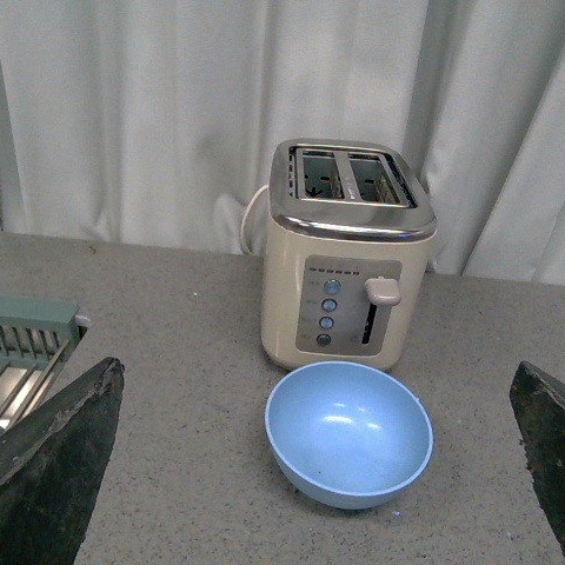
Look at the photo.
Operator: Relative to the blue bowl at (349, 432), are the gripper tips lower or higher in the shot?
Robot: higher
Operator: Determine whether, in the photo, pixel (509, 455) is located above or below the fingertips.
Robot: below
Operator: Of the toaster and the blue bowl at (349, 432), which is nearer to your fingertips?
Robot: the toaster
